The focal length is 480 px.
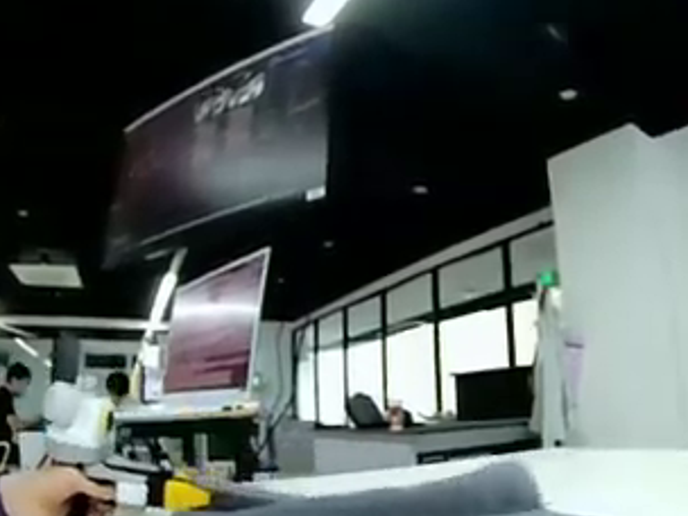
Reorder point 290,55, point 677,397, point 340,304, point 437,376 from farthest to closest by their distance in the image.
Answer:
1. point 340,304
2. point 437,376
3. point 677,397
4. point 290,55

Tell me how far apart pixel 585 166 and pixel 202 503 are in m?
3.135

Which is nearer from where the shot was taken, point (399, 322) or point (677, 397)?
point (677, 397)

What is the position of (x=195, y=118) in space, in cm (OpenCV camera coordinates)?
(-30.6, -29.0, 91.5)

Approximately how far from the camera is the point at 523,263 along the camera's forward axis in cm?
407.6

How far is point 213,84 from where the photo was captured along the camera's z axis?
2.993 feet

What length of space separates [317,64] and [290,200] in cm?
25.7

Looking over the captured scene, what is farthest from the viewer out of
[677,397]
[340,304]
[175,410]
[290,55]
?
[340,304]

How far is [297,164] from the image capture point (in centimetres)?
73.8

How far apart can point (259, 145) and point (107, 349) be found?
20.125 ft

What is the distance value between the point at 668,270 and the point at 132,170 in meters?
2.663

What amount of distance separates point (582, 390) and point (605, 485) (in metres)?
2.371

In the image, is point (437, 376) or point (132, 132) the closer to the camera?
point (132, 132)

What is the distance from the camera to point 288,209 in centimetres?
75.5

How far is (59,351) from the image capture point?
10.453 feet

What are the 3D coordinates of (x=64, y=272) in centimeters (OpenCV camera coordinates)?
(-328.1, -3.4, 492.5)

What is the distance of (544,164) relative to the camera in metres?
3.347

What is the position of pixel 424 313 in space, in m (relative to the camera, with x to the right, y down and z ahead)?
(0.872, 0.601, 5.122)

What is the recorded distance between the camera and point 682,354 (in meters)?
2.161

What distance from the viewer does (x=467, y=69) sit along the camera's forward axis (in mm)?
2556

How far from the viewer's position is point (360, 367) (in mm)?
5814

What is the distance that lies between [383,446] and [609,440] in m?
1.364
